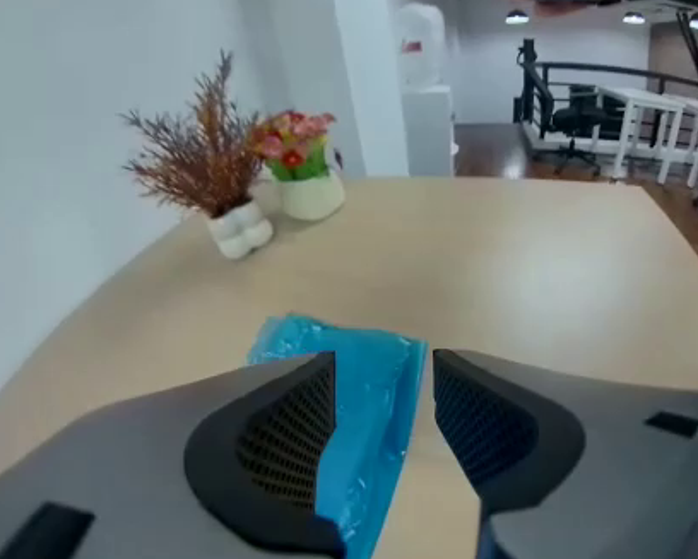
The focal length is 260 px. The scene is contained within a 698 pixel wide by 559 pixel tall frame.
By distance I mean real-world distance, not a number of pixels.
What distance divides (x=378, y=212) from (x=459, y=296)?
0.23 m

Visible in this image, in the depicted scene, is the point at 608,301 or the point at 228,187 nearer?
the point at 608,301

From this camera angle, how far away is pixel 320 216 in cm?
45.4

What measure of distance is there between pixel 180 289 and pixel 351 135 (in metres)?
0.75

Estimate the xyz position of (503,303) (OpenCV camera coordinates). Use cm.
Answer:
(15.6, 3.0, 23.9)

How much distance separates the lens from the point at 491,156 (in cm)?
229.6

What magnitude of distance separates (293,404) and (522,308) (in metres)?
0.24

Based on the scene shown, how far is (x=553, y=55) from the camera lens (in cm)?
223.1

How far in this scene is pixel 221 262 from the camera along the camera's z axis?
434 mm

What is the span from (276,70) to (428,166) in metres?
1.02

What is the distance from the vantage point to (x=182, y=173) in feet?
1.01

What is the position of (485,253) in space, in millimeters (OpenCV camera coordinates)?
(169, -28, 295)

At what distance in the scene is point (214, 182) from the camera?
0.34 m

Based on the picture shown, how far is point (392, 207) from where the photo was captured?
1.412 ft

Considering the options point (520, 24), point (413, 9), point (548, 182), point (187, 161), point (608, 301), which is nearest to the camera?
point (608, 301)

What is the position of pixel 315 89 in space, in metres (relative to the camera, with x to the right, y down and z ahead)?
(-0.138, -0.662, 0.764)

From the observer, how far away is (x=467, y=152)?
248.1cm

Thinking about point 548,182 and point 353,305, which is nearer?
point 353,305

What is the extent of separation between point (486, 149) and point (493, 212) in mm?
2838

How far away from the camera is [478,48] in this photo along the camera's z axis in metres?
2.73

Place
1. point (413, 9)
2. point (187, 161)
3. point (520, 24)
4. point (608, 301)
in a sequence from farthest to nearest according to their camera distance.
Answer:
1. point (520, 24)
2. point (413, 9)
3. point (187, 161)
4. point (608, 301)

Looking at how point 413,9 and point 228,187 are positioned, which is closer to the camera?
point 228,187

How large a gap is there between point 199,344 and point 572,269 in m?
0.45
